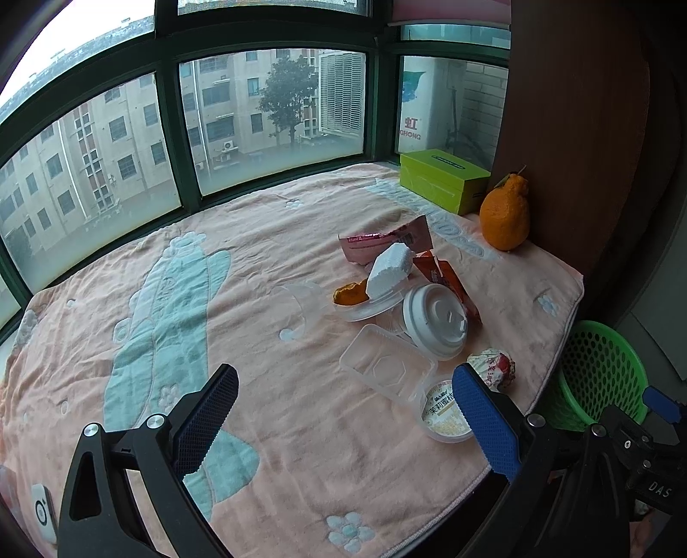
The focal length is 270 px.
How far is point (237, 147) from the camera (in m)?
0.581
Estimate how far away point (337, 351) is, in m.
0.297
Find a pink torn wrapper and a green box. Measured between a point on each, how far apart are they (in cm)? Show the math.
Pink torn wrapper: pixel (361, 249), depth ≈ 36.6 cm
Green box: pixel (445, 179), depth ≈ 51.0 cm
Difference across the image ≈ 27.2 cm
Depth difference = 51.0 − 36.6 = 14.4 cm
Total distance = √(difference across the image² + depth difference²) = √(27.2² + 14.4²) = 30.8 cm
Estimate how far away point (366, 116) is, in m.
0.733
